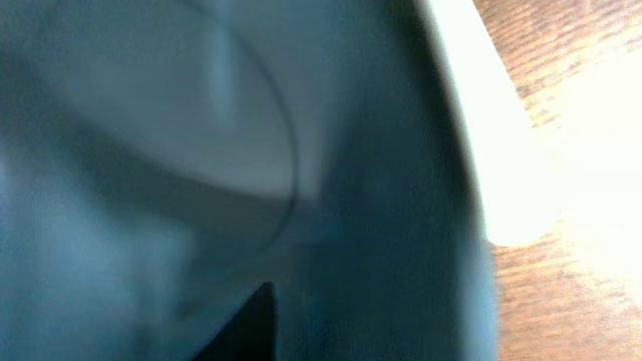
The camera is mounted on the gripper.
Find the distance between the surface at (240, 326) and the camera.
6.7 cm.
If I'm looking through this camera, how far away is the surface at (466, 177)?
8.0 cm.
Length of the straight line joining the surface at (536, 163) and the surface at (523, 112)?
1.3 cm.
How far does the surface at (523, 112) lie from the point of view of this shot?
7.4 cm.
